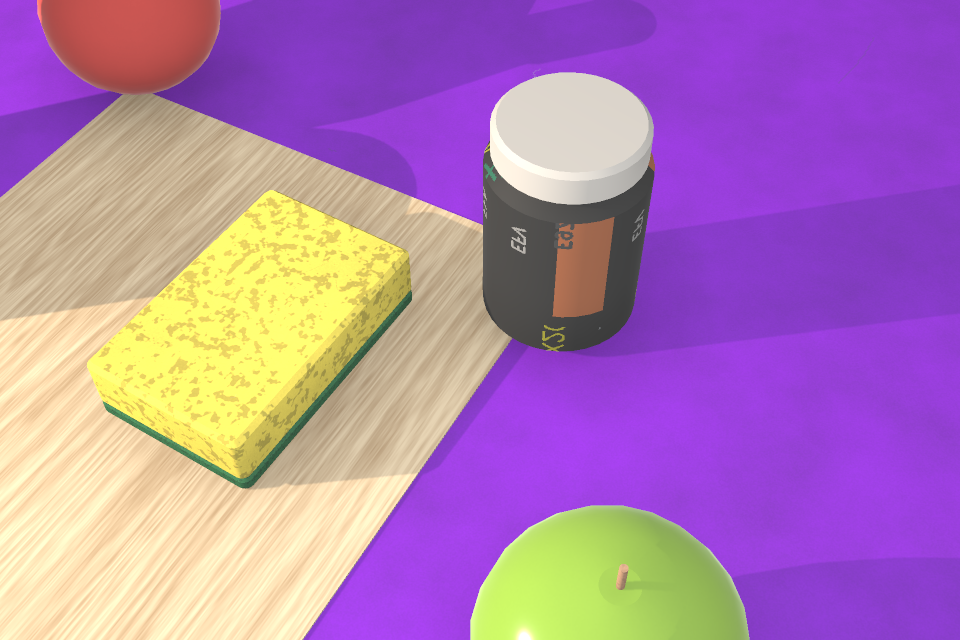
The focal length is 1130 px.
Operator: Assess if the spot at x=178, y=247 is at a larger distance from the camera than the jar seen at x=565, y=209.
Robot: Yep
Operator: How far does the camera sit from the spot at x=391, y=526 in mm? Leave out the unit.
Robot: 405
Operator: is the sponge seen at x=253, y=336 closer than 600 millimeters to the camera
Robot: Yep
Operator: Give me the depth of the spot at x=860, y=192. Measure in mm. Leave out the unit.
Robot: 515
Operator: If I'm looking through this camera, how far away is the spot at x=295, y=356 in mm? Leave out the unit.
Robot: 416
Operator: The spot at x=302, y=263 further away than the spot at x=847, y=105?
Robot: Nope
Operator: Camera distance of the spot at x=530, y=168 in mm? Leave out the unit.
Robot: 383
